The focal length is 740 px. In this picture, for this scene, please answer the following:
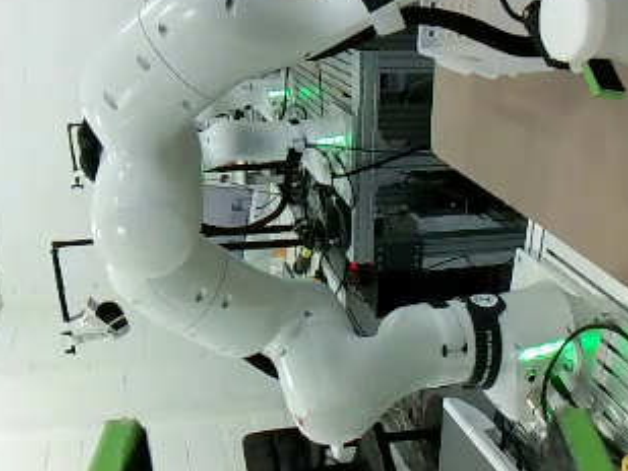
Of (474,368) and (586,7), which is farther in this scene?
(474,368)

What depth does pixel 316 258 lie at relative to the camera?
2289 mm

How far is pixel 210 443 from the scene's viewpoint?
3864mm

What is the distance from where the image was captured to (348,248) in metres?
2.05

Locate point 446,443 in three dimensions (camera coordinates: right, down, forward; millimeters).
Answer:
(226, 357, 1218)

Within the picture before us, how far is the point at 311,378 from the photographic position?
2.695 feet

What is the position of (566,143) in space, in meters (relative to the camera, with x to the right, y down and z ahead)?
(0.253, -0.093, 0.708)

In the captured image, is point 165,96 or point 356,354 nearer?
point 165,96

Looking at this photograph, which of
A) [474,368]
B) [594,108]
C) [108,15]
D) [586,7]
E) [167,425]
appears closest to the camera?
[586,7]

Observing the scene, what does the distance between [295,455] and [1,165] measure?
2724 mm

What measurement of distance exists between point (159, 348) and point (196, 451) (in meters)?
1.00

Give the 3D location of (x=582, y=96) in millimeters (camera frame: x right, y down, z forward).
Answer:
(258, -134, 669)

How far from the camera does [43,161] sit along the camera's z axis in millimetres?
4565

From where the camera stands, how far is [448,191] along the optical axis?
244.1 cm

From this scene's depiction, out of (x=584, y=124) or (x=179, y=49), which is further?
(x=584, y=124)

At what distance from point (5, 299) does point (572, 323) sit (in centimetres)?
462.3

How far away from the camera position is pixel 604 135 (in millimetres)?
638

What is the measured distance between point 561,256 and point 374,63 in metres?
1.07

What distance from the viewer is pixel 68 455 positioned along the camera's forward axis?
359.5cm

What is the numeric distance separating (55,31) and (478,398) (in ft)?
12.75

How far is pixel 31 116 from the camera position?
4.42 m

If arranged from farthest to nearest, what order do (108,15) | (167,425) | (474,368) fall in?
1. (108,15)
2. (167,425)
3. (474,368)

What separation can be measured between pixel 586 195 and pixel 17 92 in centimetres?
429.6
